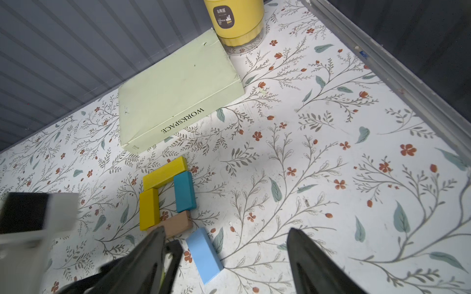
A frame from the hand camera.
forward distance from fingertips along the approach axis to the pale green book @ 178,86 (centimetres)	30.0
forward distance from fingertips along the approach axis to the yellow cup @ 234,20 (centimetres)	32.1
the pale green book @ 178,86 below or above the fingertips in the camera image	above
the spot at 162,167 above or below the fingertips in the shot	above
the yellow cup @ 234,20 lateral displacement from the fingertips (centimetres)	right 0.9
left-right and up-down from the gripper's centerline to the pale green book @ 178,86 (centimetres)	left 10.8 and up 3.4
